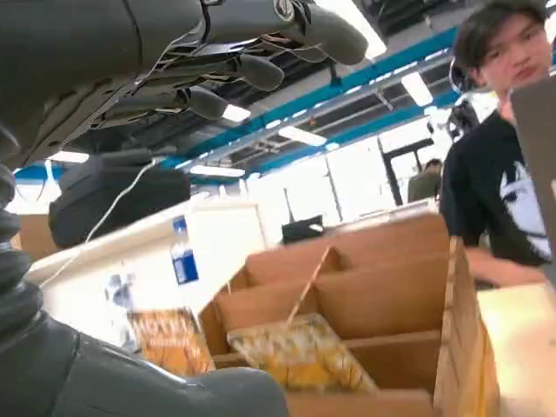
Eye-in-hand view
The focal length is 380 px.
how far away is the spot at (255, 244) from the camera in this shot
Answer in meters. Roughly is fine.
0.71 m.
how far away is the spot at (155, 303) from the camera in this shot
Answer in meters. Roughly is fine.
0.86 m.
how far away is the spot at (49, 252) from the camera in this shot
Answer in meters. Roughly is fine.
0.88 m.
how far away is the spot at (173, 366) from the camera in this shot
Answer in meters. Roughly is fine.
0.22 m.
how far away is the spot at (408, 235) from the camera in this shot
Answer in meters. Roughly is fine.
0.31 m.
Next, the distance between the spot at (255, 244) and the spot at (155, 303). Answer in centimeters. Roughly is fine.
32 cm.
